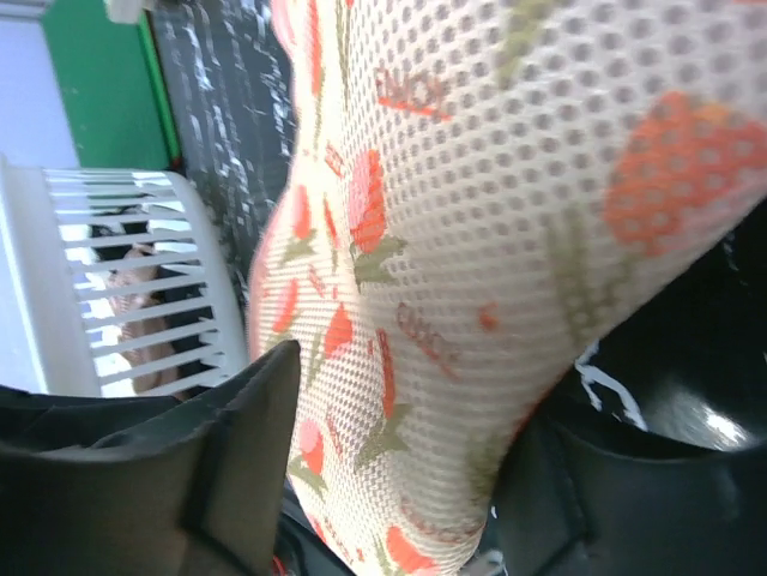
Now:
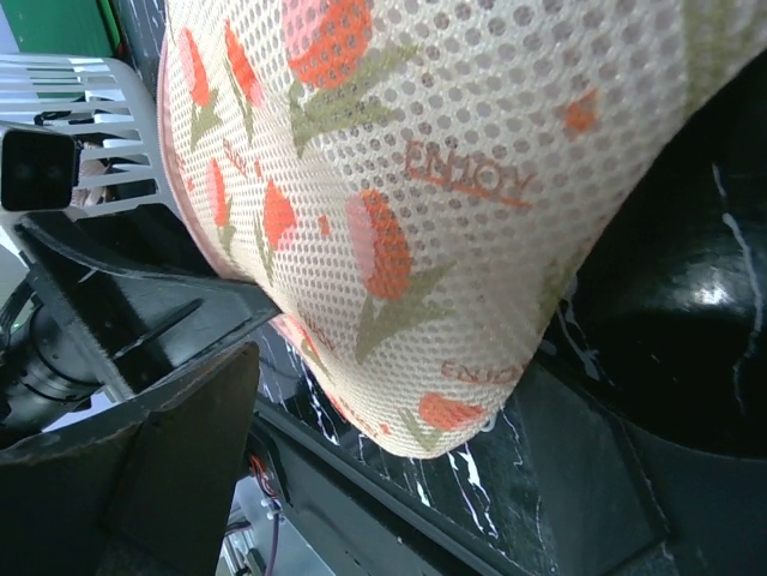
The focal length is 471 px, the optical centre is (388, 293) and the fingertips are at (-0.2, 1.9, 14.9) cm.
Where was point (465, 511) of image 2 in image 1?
out of view
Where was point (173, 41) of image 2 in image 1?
[291, 189]
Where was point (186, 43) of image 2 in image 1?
[300, 194]
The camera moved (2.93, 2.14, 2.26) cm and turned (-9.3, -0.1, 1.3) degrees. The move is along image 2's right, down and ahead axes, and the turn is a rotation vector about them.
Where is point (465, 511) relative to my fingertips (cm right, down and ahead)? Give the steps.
Match in image 1: out of view, so can't triangulate
Estimated depth ≈ 21.1 cm
Right of the camera = (x - centre x) × depth / focal length = (465 - 388) × 21.1 / 471 = 3.4 cm
Down from the camera = (y - centre y) × depth / focal length = (511 - 293) × 21.1 / 471 = 9.8 cm
From the fingertips = (right, down, depth) - fingertips = (3.4, 9.8, 21.1) - (-0.2, 1.9, 14.9) = (3.6, 7.9, 6.2) cm
Would the fingertips close on that exact spot? no
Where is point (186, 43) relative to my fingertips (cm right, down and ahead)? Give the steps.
Match in image 1: (300, 194)
Lens distortion: small
With the camera's turn undone = (300, 194) rotated by (9.3, 0.1, -1.3) degrees = (293, 113)
Shift in x = 293 - 186 = 107 px
Pixels from centre = 293 - 388 = -95 px
Depth = (focal length × move right - pixels from centre × move ahead) / shift = (471 × 2.93 - (-95) × 2.26) / 107 = (1380.03 - (-214.7)) / 107 = 1594.73 / 107 = 14.9 cm
Right of the camera = (x - centre x) × depth / focal length = (186 - 388) × 14.9 / 471 = -6.4 cm
Down from the camera = (y - centre y) × depth / focal length = (43 - 293) × 14.9 / 471 = -7.9 cm
From the fingertips = (right, down, depth) - fingertips = (-6.4, -7.9, 14.9) - (-0.2, 1.9, 14.9) = (-6.2, -9.8, 0.0) cm
Would the fingertips close on that exact spot? no
